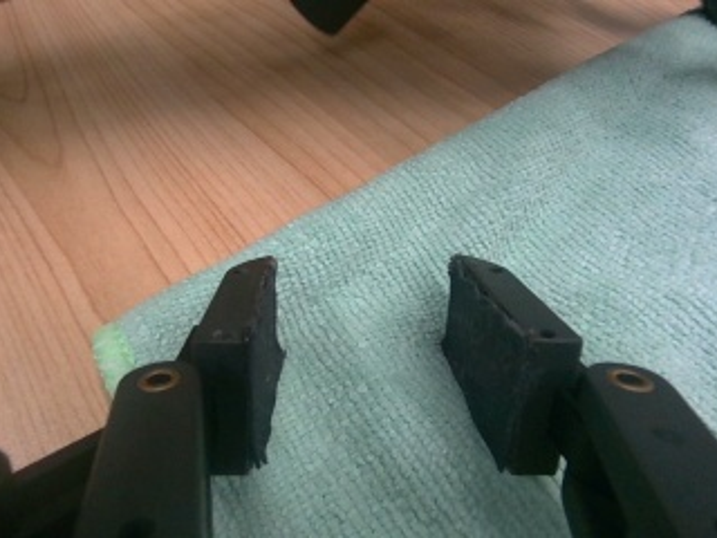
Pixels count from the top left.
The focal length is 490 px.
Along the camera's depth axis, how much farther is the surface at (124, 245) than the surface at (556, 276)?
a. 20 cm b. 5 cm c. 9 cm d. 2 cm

d. 2 cm

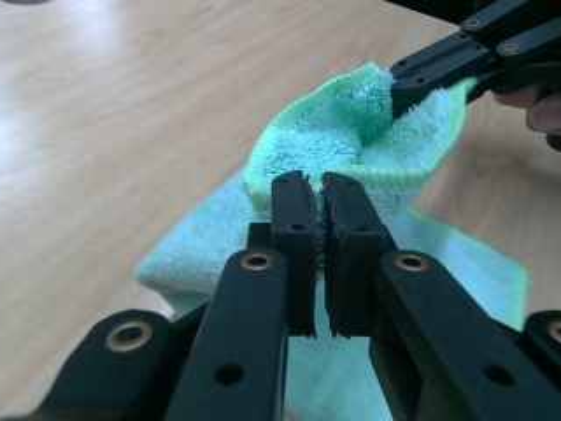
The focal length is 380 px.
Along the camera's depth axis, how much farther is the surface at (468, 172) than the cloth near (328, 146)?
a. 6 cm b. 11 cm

b. 11 cm

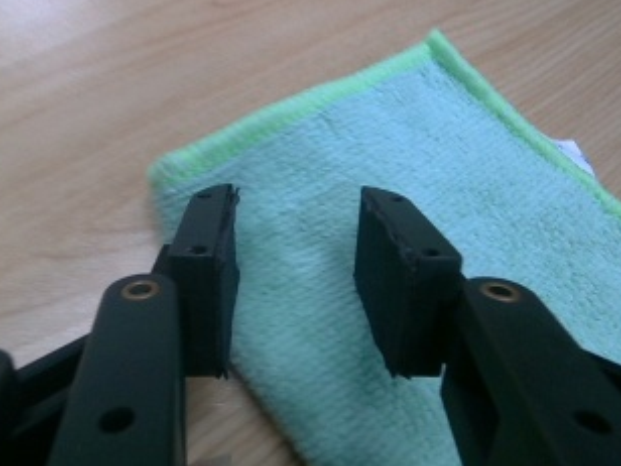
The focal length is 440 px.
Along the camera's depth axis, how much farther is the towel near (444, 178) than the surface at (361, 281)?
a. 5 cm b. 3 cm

b. 3 cm

